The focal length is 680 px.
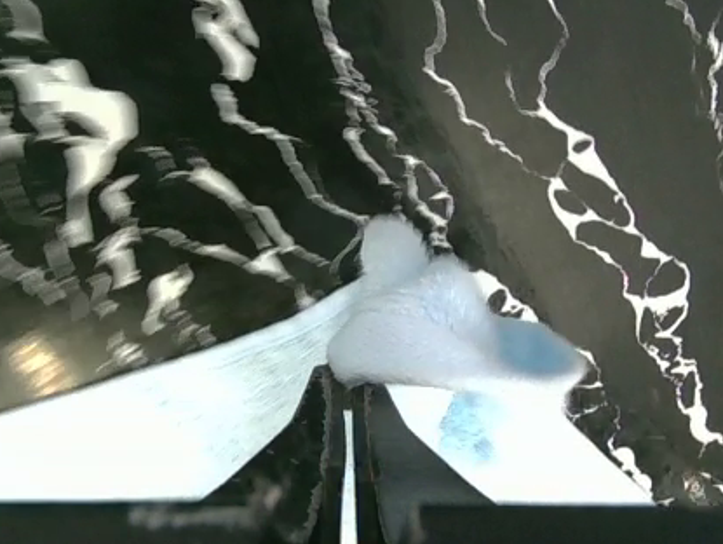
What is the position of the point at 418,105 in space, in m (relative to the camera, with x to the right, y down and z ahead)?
(0.019, -0.055, 0.229)

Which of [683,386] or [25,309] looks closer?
[25,309]

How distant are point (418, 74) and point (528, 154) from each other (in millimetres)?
47

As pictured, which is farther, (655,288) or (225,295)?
(655,288)

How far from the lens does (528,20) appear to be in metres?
0.23

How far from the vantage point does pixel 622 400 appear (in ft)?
0.86

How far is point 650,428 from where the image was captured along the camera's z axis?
0.877 ft

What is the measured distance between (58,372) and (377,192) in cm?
12.4

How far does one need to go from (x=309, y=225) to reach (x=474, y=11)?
0.291ft

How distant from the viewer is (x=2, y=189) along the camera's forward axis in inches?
8.44

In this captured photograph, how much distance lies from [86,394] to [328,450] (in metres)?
0.16

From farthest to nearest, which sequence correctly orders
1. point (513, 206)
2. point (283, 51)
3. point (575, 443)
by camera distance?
point (575, 443)
point (513, 206)
point (283, 51)

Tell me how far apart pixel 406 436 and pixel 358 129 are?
5.71 inches

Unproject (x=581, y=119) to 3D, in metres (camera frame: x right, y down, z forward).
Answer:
(0.076, -0.053, 0.238)

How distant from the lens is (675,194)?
24.9cm

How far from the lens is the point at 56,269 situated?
0.727 feet

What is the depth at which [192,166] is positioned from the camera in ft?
0.73

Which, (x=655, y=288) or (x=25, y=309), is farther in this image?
(x=655, y=288)

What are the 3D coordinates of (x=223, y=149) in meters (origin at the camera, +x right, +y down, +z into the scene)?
(-0.045, -0.040, 0.222)

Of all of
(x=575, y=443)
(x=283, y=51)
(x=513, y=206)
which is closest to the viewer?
(x=283, y=51)

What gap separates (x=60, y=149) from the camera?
0.705ft

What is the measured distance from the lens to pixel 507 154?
0.24m

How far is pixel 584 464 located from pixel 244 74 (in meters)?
0.19
